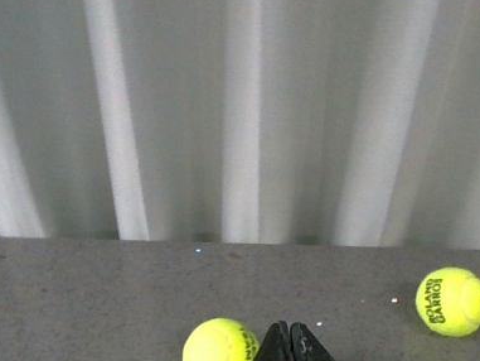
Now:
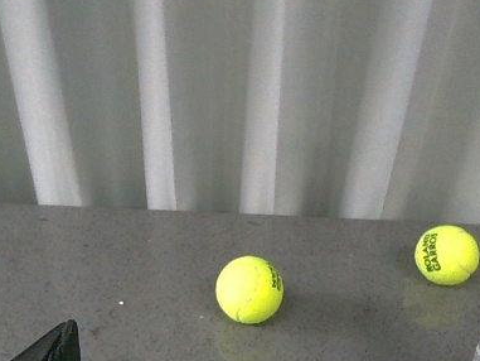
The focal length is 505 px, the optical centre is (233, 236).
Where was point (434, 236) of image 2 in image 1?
[438, 282]
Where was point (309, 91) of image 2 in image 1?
[295, 109]
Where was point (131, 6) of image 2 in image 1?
[83, 17]
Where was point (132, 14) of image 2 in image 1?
[85, 26]
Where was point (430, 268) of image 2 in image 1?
[433, 319]
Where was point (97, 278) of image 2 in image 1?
[53, 334]
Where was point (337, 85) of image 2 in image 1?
[327, 100]
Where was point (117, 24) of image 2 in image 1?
[70, 37]
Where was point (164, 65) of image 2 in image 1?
[124, 84]
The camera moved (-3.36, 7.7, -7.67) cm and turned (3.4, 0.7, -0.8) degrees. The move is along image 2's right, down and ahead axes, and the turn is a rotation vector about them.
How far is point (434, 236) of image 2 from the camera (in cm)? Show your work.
Match in image 1: (438, 282)
Lens distortion: small
With the camera's turn undone = (438, 282) rotated by (-3.4, -0.7, 0.8) degrees = (431, 315)
Shift in y = 315 - 236 = 79 px
Pixels from centre = 315 - 236 = 79 px
Depth = (focal length * move down - pixels from centre * move ahead) / shift = (505 * 7.7 - 79 * (-7.67)) / 79 = (3888.5 - (-605.93)) / 79 = 4494.43 / 79 = 56.9 cm
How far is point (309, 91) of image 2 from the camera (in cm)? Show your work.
Match in image 1: (295, 109)
Lens distortion: small
With the camera's turn undone = (295, 109) rotated by (-3.4, -0.7, 0.8) degrees = (290, 141)
Shift in y = 141 - 91 = 50 px
Pixels from centre = 141 - 236 = -95 px
Depth = (focal length * move down - pixels from centre * move ahead) / shift = (505 * 7.7 - (-95) * (-7.67)) / 50 = (3888.5 - 728.65) / 50 = 3159.85 / 50 = 63.2 cm
